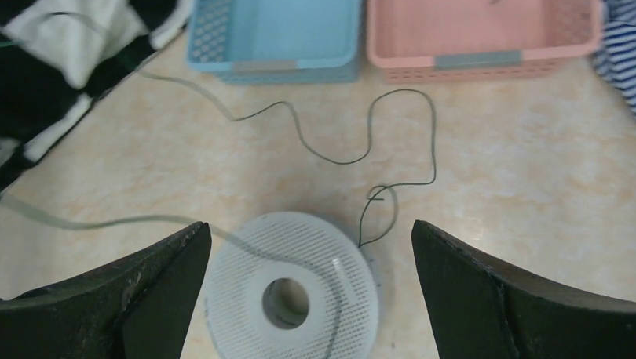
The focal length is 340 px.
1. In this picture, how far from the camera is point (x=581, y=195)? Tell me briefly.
The camera sees point (x=581, y=195) at a depth of 36.4 cm.
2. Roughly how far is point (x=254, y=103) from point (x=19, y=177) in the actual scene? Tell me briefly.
The actual distance between point (x=254, y=103) and point (x=19, y=177) is close to 44.0 cm.
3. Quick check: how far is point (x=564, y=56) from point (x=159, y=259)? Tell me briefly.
In the real scene, point (x=564, y=56) and point (x=159, y=259) are separated by 37.1 cm, point to point.
